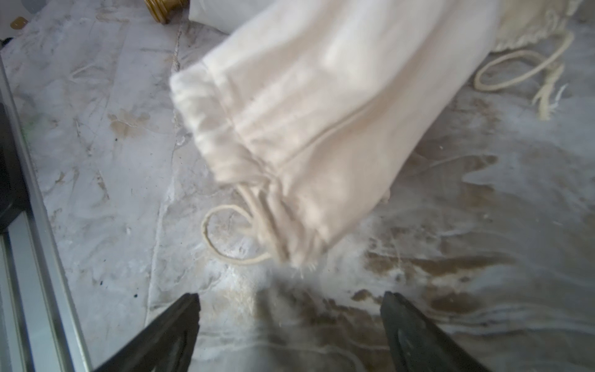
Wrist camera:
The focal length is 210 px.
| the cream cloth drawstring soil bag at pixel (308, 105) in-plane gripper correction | right 0 centimetres, up 8 centimetres |
